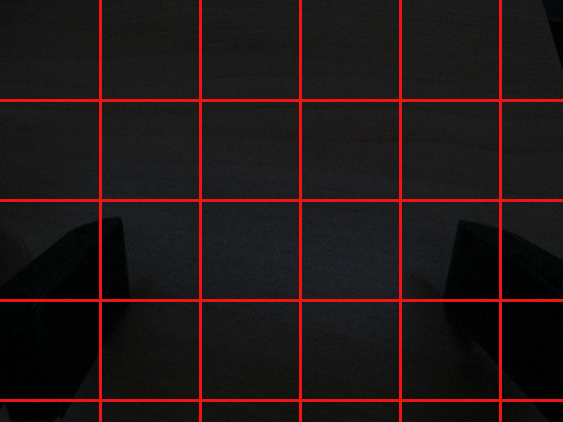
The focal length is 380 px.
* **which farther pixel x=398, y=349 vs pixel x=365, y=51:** Pixel x=365, y=51
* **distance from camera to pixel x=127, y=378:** 90 millimeters
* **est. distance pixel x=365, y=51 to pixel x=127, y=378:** 137 millimeters
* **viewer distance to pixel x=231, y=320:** 99 millimeters
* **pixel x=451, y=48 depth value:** 154 millimeters
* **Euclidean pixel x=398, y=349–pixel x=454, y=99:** 91 millimeters
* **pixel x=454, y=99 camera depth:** 140 millimeters
